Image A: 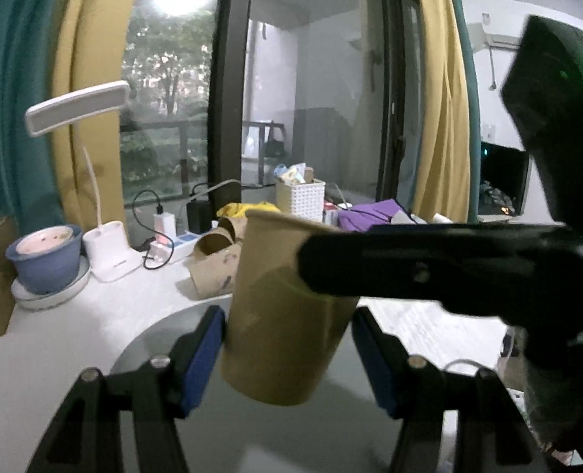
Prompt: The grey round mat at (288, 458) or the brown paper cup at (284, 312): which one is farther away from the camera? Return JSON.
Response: {"value": "grey round mat"}

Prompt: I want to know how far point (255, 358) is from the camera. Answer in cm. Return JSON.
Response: {"value_cm": 9.3}

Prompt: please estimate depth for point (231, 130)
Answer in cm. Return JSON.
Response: {"value_cm": 59.6}

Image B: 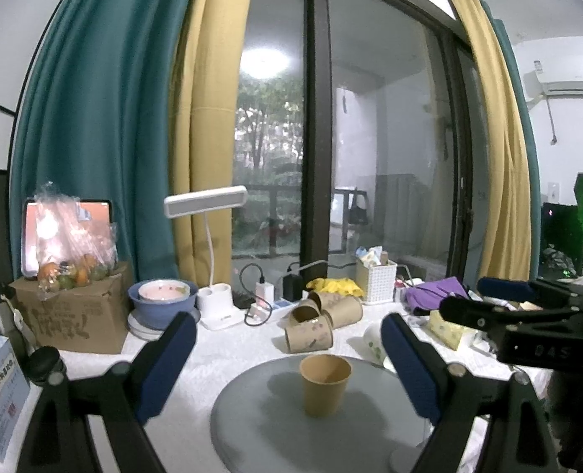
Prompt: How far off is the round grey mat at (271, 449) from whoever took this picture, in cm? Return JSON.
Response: {"value_cm": 23.1}

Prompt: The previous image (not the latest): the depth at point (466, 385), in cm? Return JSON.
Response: {"value_cm": 6.1}

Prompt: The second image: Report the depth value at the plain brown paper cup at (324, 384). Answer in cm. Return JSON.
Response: {"value_cm": 27.0}

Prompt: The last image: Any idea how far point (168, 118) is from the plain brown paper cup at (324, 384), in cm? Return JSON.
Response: {"value_cm": 57.0}

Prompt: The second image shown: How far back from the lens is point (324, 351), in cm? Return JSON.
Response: {"value_cm": 47.8}

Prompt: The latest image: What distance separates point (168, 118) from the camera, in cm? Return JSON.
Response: {"value_cm": 47.1}

